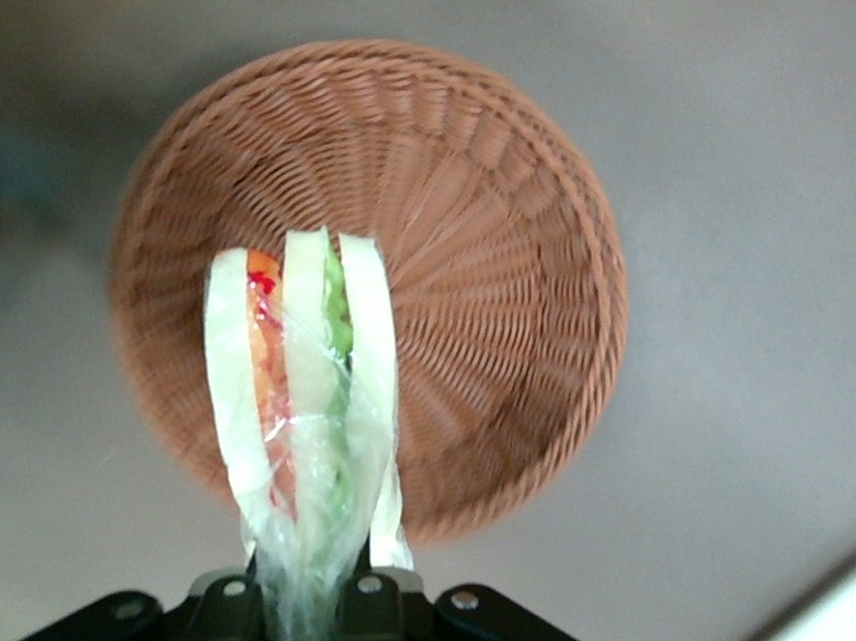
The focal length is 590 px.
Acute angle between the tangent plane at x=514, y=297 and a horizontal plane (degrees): 5
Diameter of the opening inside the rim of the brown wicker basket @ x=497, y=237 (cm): 27
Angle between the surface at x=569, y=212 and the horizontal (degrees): 64
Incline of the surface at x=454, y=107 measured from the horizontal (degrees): 56
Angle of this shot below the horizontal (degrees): 76
